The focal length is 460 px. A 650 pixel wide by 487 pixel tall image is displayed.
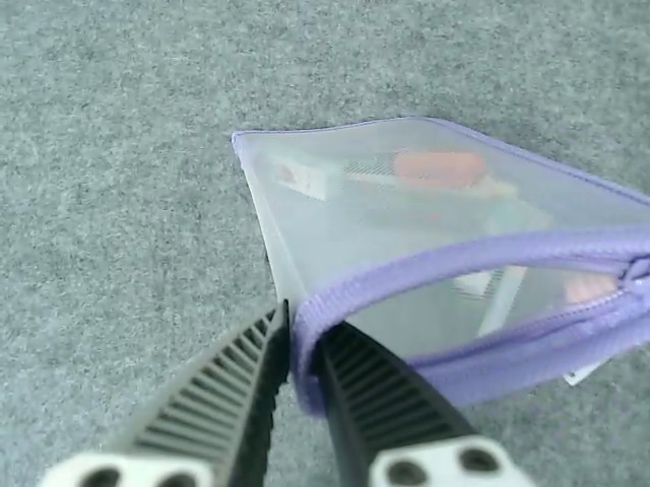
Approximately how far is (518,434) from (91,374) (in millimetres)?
254

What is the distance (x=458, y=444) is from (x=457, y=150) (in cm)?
22.8

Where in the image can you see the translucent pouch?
(406, 233)

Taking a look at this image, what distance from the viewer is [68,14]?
0.312 metres

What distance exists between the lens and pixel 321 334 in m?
0.114

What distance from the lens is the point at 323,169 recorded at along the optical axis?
0.262 m

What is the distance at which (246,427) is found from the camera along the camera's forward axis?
84 mm

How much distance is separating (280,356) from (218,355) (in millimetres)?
17

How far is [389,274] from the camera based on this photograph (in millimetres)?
109

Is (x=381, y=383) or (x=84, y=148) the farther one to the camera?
(x=84, y=148)

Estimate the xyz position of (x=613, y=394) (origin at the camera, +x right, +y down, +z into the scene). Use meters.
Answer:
(0.175, 0.090, 0.276)

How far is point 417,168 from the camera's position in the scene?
0.257 metres

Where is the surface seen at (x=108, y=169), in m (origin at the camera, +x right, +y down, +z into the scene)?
(-0.137, -0.047, 0.294)

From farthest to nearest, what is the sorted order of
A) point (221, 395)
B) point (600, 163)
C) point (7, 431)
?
point (600, 163)
point (7, 431)
point (221, 395)

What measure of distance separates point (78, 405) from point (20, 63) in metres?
0.226

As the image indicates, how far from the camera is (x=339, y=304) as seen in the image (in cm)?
11.0

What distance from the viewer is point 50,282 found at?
0.281m

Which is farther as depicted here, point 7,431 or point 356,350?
point 7,431
